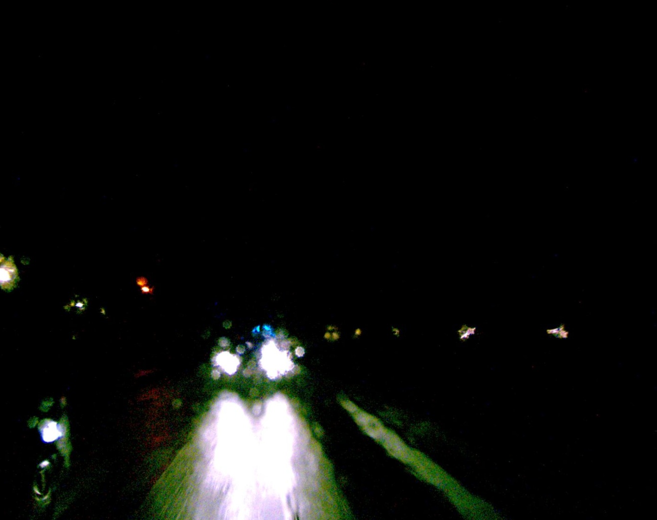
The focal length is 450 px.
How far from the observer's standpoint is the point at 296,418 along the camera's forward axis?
890 centimetres

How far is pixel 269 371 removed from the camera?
567 inches

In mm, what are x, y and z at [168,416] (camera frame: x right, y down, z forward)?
(-3480, 3388, 9226)

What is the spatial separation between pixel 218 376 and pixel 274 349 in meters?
6.02

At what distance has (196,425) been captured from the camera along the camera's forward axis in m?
8.15

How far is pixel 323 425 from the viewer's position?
323 inches

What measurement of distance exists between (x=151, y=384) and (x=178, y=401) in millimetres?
5243

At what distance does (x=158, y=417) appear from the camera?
30.1 ft

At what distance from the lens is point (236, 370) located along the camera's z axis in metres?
13.4

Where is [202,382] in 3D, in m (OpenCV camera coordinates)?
(-4.78, 4.61, 16.48)

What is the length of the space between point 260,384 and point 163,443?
22.1 feet

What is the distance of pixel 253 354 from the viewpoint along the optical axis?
1360cm

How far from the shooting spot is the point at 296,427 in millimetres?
7918

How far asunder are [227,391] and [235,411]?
4075 mm

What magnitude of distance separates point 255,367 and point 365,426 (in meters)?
7.39

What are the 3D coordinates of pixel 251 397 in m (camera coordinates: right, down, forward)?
(-2.09, 3.78, 12.09)

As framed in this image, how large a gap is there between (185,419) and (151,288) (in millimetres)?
20514

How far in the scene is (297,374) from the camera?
1902 cm
